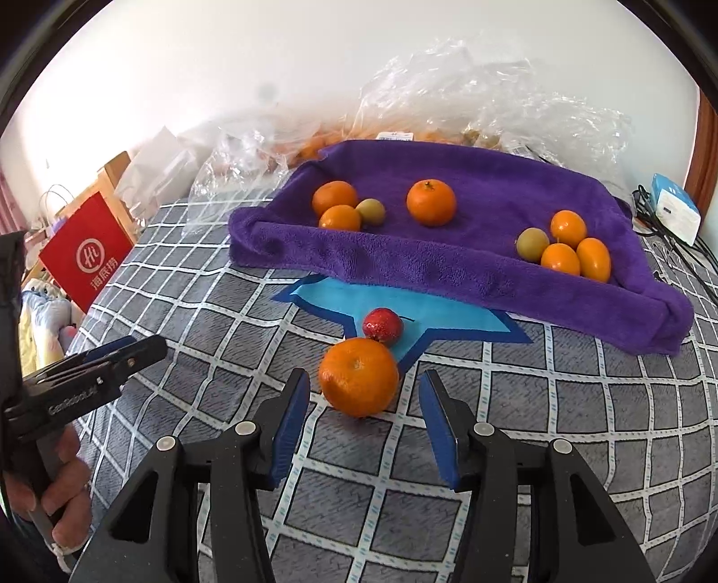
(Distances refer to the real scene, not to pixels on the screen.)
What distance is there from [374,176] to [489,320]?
220mm

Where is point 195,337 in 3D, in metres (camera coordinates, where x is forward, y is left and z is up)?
(0.178, 0.126, -0.024)

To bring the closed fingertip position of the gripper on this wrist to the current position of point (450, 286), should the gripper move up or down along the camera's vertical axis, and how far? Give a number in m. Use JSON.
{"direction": "up", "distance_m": 0.049}

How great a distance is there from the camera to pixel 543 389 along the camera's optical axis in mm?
127

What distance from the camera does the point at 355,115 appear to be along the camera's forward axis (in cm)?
35.0

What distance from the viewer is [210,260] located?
0.24m

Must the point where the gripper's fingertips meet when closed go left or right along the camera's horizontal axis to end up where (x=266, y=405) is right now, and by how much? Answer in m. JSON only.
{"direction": "left", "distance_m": 0.035}

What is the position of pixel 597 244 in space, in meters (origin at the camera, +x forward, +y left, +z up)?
(0.152, -0.179, 0.048)

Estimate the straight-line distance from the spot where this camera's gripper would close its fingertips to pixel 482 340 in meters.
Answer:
0.08

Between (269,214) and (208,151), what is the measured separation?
0.52 m

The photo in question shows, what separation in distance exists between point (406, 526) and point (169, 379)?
0.18 meters

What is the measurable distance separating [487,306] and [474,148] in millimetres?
216

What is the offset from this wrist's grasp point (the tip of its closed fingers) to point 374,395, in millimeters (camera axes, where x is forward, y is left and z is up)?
(-8, -4, -4)

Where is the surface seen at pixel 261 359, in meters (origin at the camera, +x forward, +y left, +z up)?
(0.162, 0.064, -0.033)

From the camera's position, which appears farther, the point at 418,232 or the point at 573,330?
the point at 418,232

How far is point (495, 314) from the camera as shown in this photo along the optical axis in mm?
165

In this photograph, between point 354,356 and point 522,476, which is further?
point 354,356

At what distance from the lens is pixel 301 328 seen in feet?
0.58

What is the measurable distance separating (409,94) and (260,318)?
1.229 ft

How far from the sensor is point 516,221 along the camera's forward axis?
21.6cm

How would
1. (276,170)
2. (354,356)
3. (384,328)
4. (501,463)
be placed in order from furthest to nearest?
1. (276,170)
2. (384,328)
3. (354,356)
4. (501,463)

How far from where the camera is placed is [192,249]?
0.26 m

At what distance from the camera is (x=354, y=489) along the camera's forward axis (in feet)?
0.36

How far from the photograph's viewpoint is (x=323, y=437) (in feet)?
0.42

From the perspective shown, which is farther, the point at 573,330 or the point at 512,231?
the point at 512,231

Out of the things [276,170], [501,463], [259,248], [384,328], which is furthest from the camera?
[276,170]

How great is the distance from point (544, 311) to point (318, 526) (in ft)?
0.58
